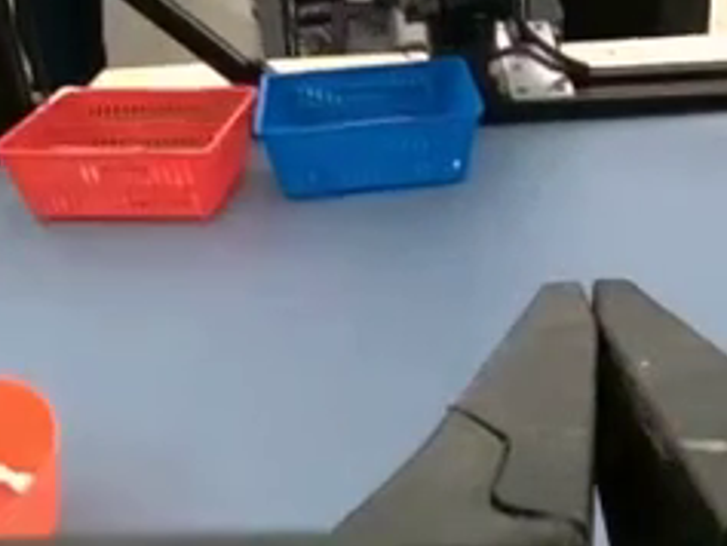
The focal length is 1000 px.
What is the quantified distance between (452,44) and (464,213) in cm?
19.3

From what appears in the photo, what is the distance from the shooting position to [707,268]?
0.560 m

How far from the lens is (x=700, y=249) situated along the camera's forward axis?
0.577 metres

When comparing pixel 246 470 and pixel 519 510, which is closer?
pixel 519 510

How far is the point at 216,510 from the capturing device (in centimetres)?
43.8

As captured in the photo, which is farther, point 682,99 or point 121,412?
point 682,99

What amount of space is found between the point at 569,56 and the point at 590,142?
12.7cm

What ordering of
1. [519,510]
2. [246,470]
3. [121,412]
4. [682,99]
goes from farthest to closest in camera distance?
[682,99] → [121,412] → [246,470] → [519,510]

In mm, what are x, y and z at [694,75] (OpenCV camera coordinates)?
(287, -170, 822)

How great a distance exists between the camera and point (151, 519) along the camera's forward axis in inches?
17.30

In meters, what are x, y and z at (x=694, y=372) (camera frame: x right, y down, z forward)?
(0.027, 0.008, 0.079)

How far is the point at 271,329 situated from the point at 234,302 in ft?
0.123

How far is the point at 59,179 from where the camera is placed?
682mm

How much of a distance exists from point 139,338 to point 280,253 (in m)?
0.107

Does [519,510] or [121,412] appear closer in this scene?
[519,510]

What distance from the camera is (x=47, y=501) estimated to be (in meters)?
0.428

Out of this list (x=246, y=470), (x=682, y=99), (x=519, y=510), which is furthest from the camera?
(x=682, y=99)

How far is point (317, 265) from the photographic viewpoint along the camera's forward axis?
61.0 cm

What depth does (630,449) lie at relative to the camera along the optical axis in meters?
0.081

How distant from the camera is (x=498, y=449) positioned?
0.229 feet

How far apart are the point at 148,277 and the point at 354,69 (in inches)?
10.13

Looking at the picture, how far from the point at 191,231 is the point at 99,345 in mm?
127

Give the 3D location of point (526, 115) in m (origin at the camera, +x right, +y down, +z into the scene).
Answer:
(0.132, -0.127, 0.784)
